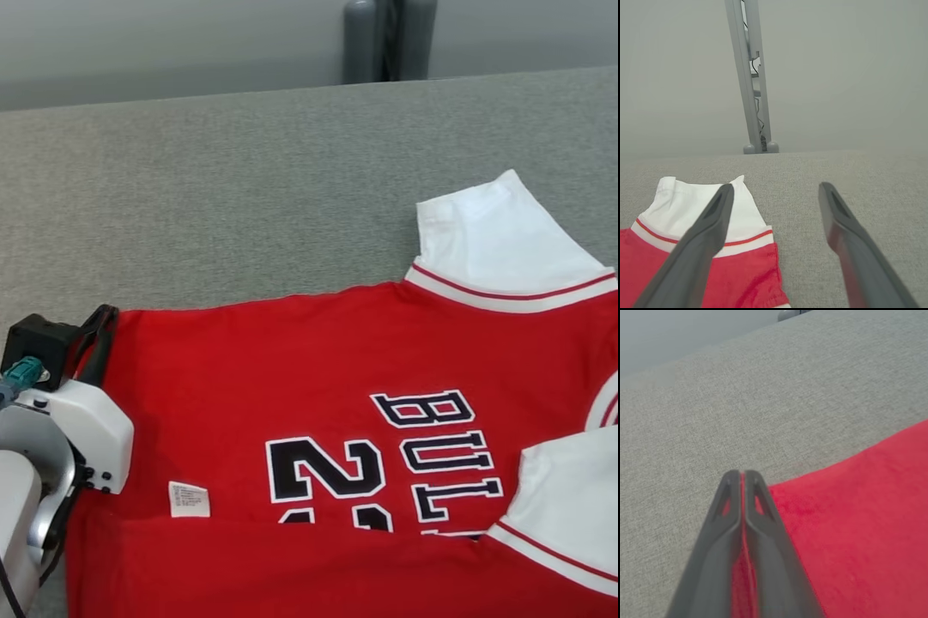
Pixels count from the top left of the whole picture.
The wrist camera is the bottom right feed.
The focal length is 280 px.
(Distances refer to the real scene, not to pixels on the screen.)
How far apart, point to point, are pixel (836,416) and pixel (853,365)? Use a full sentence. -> distance from pixel (836,416) to pixel (853,365) is roughly 2.3 inches
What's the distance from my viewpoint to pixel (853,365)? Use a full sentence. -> The distance between the lens and pixel (853,365) is 8.5 inches.
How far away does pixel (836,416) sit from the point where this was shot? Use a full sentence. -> Pixel (836,416) lies at roughly 7.2 inches from the camera.
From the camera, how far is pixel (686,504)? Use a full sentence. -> In this image, the depth of pixel (686,504) is roughly 6.1 inches.
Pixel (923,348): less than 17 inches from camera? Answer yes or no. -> yes
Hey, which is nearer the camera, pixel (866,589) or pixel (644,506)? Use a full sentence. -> In the comparison between pixel (866,589) and pixel (644,506), the closer to the camera is pixel (866,589).
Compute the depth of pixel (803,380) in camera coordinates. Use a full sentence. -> From the viewpoint of this photo, pixel (803,380) is 8.4 inches away.
